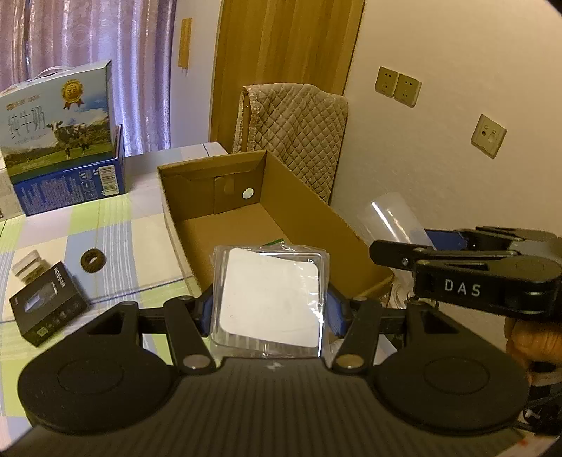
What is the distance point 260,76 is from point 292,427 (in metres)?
0.820

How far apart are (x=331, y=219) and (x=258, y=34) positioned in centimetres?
59.2

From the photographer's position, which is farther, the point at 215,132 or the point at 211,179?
the point at 215,132

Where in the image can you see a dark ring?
(93, 259)

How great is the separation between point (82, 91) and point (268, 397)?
545 mm

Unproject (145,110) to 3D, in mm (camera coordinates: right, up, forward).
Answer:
(-727, 636, 1262)

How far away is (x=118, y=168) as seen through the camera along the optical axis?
0.486 m

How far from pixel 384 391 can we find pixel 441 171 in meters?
0.781

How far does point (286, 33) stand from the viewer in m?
0.638

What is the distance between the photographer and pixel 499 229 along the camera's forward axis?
0.161 m

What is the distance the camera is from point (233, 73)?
66.0 centimetres

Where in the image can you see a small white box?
[28,269]

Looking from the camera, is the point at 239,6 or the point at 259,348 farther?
the point at 239,6

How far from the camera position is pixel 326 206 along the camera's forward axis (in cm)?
38.1

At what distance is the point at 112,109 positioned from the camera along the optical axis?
46.3 cm

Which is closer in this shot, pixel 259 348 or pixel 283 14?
pixel 259 348

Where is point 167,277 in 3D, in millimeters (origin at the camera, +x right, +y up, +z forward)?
(-174, -88, 399)

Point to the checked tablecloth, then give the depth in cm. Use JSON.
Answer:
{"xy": [116, 246], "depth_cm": 41.9}

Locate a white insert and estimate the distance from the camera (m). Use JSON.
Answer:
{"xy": [270, 299], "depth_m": 0.128}

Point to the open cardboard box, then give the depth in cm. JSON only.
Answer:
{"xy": [302, 197], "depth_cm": 43.0}

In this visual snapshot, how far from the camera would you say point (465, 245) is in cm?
17.2

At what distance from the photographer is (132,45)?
100.0 centimetres

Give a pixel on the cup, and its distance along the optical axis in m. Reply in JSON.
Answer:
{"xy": [390, 221], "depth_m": 0.189}
